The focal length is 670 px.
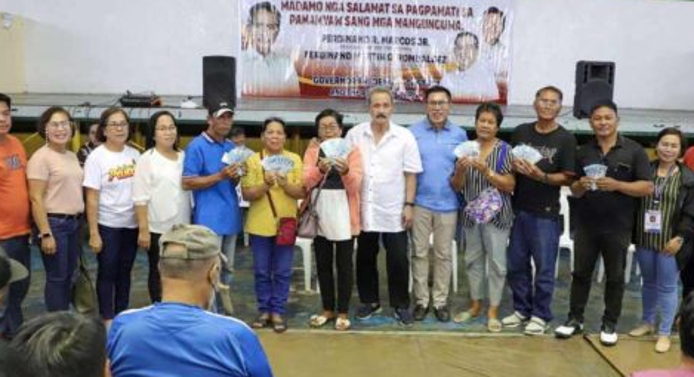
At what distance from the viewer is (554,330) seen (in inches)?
175

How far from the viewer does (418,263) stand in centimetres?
462

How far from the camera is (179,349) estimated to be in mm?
1903

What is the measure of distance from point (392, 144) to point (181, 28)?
667 centimetres

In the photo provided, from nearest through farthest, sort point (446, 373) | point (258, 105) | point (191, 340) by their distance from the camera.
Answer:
point (191, 340)
point (446, 373)
point (258, 105)

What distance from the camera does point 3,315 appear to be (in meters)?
4.00

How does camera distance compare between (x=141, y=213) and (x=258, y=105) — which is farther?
(x=258, y=105)

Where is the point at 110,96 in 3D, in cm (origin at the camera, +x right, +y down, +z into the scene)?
(-334, -130, 957)

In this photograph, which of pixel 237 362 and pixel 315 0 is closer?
pixel 237 362

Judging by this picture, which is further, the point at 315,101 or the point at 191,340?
the point at 315,101

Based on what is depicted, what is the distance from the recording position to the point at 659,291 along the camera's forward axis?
414 centimetres

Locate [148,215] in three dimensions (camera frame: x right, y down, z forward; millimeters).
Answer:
(-1228, 164, 4211)

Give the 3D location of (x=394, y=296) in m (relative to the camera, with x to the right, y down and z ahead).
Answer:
(0.33, 0.74, 4.56)

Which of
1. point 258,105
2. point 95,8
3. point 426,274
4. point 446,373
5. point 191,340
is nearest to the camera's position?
point 191,340

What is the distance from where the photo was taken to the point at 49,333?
4.89 ft

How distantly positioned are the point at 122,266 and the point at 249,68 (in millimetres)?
5066

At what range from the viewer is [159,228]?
4.23m

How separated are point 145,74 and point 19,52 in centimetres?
182

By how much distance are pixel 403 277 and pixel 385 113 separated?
1113 mm

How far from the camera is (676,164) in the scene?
160 inches

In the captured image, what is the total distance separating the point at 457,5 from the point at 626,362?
5.93 meters

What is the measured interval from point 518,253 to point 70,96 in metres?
7.50

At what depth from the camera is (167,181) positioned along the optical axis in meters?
4.19
